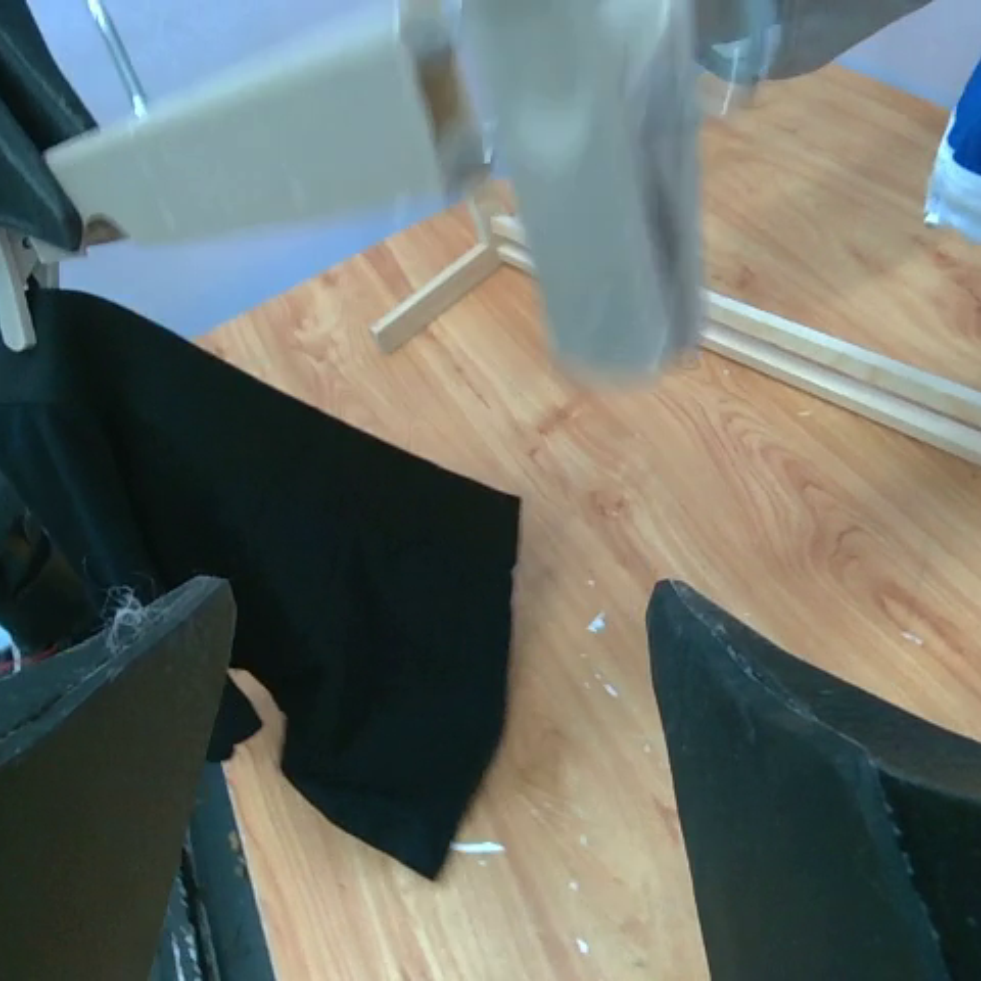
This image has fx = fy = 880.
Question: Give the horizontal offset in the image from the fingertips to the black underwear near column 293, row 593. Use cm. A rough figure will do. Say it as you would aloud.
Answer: Left seven centimetres

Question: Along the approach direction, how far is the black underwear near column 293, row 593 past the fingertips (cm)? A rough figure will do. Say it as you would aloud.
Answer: Thirteen centimetres

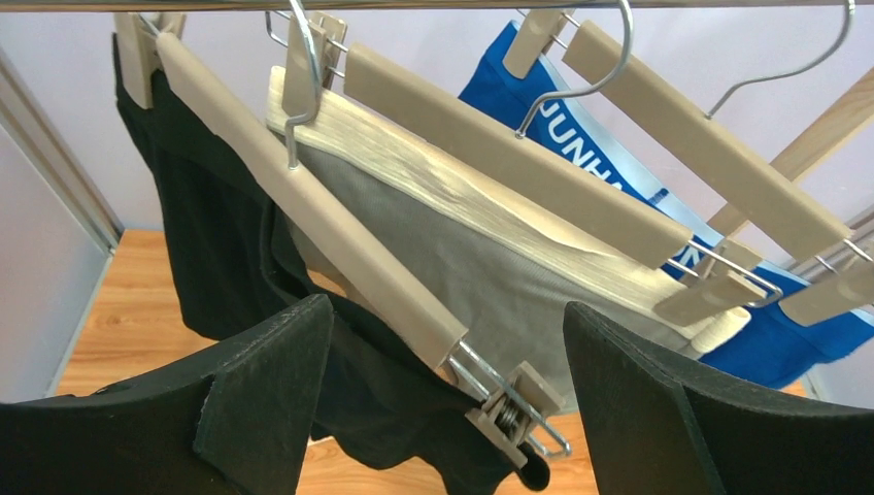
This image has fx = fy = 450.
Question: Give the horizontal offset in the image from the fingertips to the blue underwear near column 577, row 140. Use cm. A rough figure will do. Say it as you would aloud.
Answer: Right nine centimetres

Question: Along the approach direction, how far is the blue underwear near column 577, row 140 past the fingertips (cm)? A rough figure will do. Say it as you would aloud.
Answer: Nineteen centimetres

